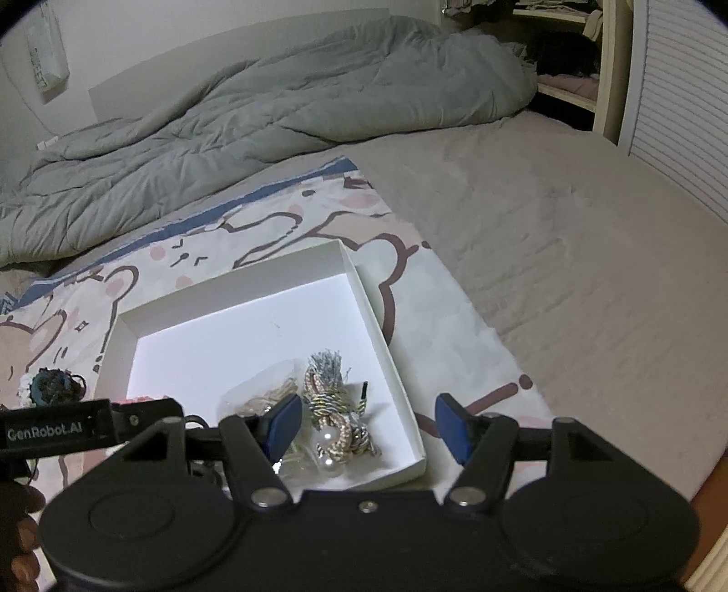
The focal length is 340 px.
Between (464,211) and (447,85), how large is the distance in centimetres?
51.8

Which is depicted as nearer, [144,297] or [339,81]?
[144,297]

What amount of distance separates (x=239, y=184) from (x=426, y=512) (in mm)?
781

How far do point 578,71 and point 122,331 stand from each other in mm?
1334

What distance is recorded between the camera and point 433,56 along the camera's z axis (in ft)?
2.567

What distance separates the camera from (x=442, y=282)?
0.362m

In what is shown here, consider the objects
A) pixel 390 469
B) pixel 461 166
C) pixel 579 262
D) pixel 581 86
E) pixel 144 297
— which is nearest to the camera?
pixel 390 469

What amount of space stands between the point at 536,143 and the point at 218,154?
29.67 inches

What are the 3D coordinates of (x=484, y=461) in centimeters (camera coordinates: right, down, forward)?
(2.5, 3.2, 6.8)

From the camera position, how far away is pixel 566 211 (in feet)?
1.577

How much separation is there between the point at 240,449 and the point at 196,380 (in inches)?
12.03

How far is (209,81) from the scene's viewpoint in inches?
31.37

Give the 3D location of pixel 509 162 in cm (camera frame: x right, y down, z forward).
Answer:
(28.6, -31.9, 61.0)

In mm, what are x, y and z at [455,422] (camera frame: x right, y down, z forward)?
(27, 34, 102)

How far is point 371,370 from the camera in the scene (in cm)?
31.8

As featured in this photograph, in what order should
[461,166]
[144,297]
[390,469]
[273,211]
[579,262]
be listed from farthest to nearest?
1. [461,166]
2. [273,211]
3. [144,297]
4. [579,262]
5. [390,469]

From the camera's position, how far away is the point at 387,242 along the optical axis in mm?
411

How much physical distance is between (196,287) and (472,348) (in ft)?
1.045

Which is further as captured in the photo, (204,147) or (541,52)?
(541,52)

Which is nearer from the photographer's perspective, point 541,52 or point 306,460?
point 306,460

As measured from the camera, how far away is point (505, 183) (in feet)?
1.826

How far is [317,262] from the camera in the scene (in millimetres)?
396

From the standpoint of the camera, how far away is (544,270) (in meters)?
0.405
